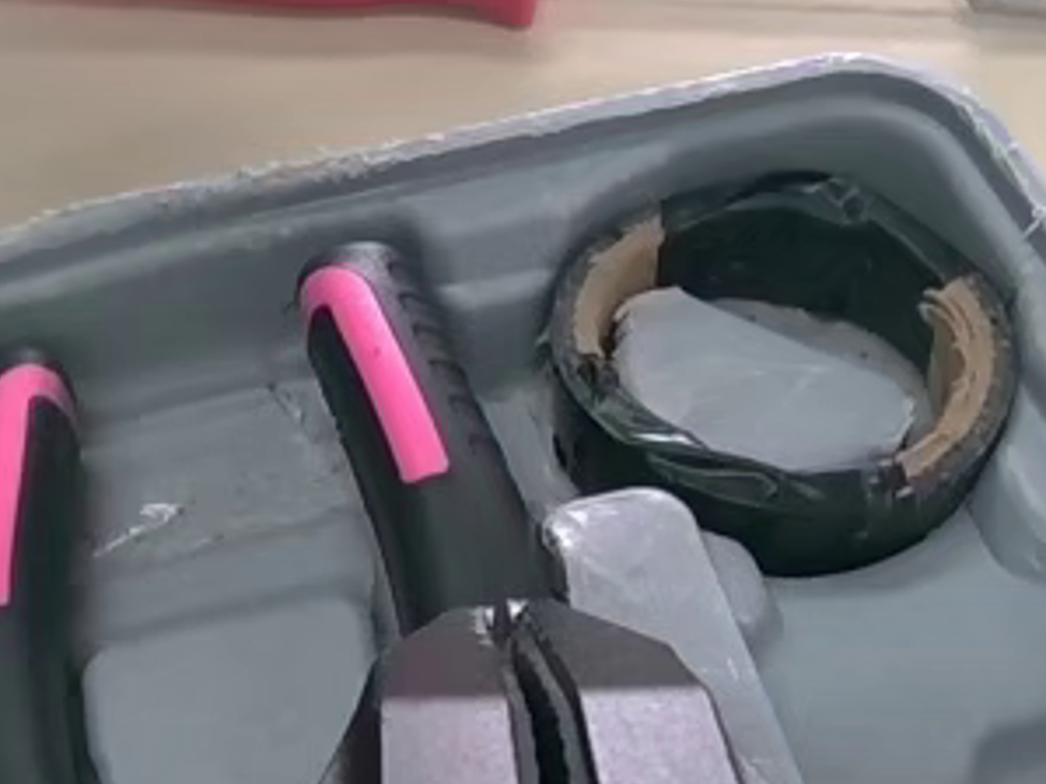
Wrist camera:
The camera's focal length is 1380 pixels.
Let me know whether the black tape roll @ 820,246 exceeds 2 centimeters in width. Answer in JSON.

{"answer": true}

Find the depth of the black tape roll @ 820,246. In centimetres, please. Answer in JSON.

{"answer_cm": 14.6}

